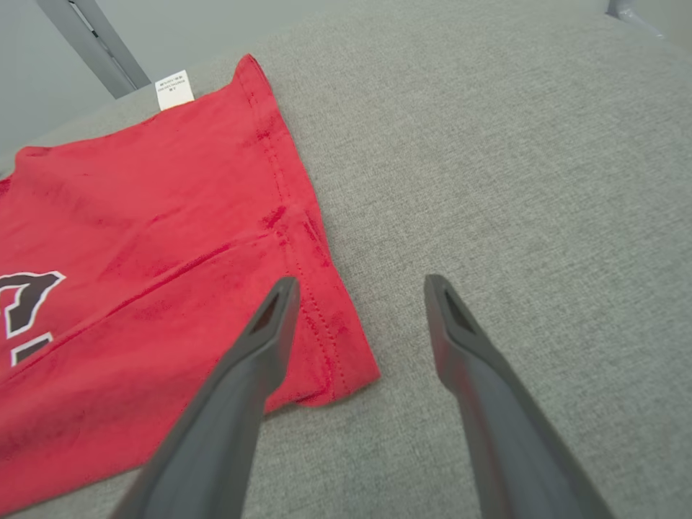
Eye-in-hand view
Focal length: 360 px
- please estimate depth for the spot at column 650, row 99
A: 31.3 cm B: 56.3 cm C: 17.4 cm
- C
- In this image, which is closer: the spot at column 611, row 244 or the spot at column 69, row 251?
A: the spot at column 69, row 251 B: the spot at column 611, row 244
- B
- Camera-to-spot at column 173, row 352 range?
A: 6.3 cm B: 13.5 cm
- B
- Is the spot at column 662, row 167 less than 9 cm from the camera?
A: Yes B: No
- B
